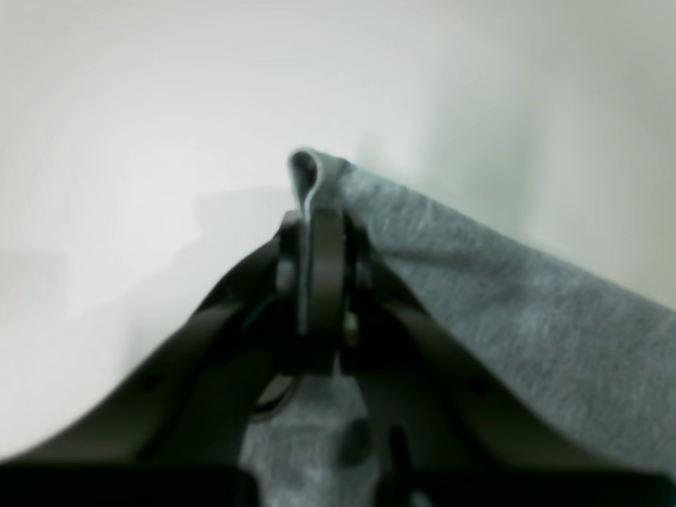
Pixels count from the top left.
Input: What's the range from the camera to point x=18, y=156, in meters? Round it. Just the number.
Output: 0.13
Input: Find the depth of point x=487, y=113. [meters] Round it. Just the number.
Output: 0.17
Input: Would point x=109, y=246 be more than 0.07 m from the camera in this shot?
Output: Yep.
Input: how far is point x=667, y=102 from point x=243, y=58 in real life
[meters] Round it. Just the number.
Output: 0.20
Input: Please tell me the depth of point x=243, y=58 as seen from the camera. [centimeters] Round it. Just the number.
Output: 15
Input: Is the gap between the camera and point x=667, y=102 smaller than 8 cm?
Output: Nope.
